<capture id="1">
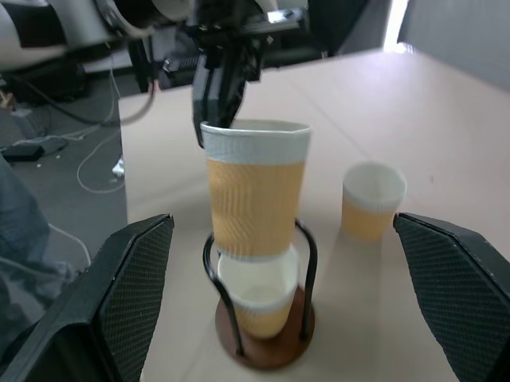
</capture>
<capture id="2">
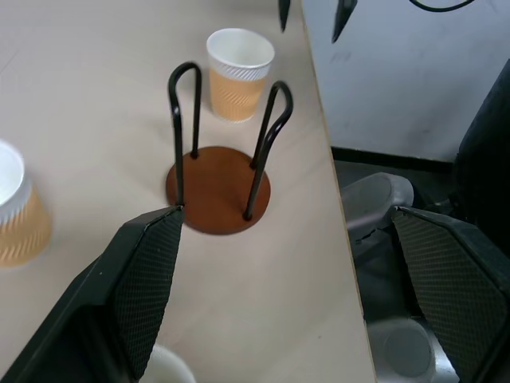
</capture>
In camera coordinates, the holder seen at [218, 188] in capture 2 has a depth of 32 cm.
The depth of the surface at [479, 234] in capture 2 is 8 cm.
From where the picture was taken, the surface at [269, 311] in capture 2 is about 27 cm away.
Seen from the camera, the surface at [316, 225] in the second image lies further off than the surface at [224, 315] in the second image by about 6 cm.
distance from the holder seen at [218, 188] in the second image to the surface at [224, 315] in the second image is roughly 12 cm
